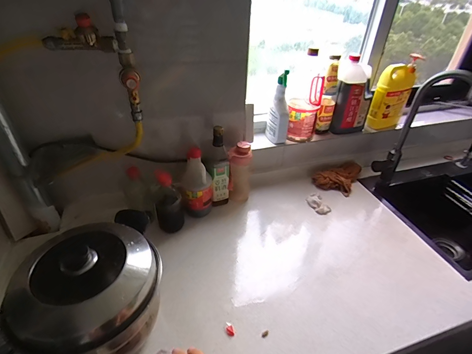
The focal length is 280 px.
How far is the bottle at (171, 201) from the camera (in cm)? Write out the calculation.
Edges: (163, 170), (172, 233)
Physical span ~ 17.7 cm
Apparent span = sqrt((172 - 163)**2 + (233 - 170)**2) = 64 px
Distance from the camera = focal length * physical span / apparent span = 280 * 17.7 / 64 = 77.4 cm
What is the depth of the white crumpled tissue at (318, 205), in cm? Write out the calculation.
Edges: (309, 195), (326, 214)
Physical span ~ 8.4 cm
Apparent span = sqrt((326 - 309)**2 + (214 - 195)**2) = 25 px
Distance from the camera = focal length * physical span / apparent span = 280 * 8.4 / 25 = 94.1 cm
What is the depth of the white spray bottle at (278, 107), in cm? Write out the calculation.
Edges: (285, 69), (274, 144)
Physical span ~ 25.0 cm
Apparent span = sqrt((285 - 274)**2 + (144 - 69)**2) = 76 px
Distance from the camera = focal length * physical span / apparent span = 280 * 25.0 / 76 = 92.1 cm
